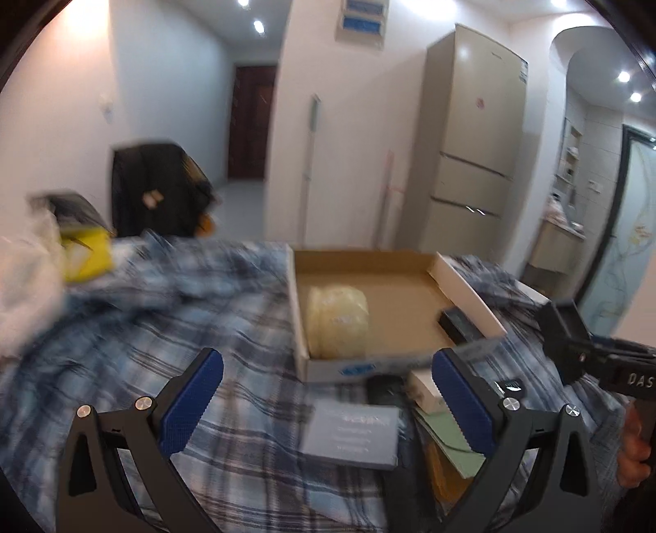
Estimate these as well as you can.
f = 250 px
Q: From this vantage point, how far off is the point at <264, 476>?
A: About 5.0 in
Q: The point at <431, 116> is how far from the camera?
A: About 45.5 in
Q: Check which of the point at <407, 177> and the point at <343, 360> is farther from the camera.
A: The point at <407, 177>
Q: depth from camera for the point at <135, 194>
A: About 39.8 in
